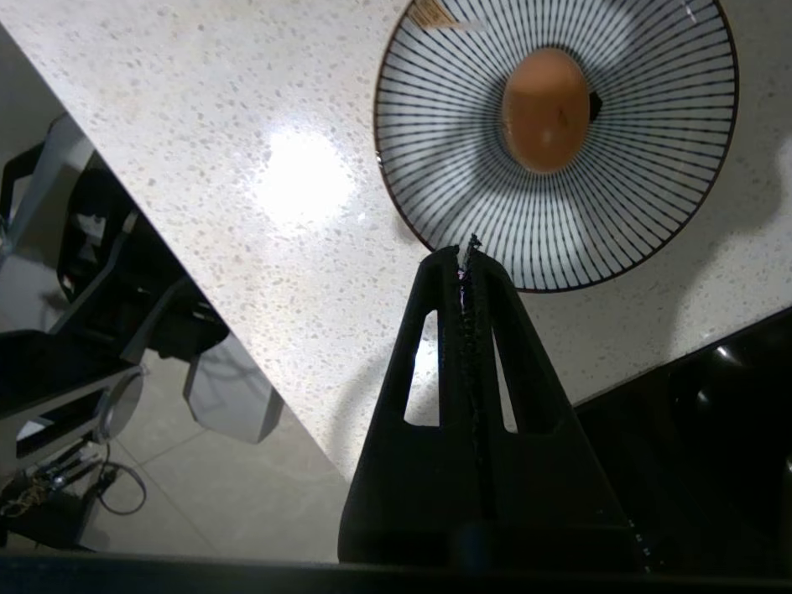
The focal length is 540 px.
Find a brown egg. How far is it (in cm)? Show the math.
Pixel: (544, 97)
Edges: (545, 48), (545, 173)
Apparent size = 173 − 48 = 125 px
Real size ≈ 5.9 cm
Depth = focal length × real size / apparent size = 540 × 5.9 / 125 = 25.5 cm
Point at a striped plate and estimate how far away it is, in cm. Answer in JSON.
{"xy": [570, 226], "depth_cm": 31.8}
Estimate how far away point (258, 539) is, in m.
1.388
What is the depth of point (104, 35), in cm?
29.8
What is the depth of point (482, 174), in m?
0.311
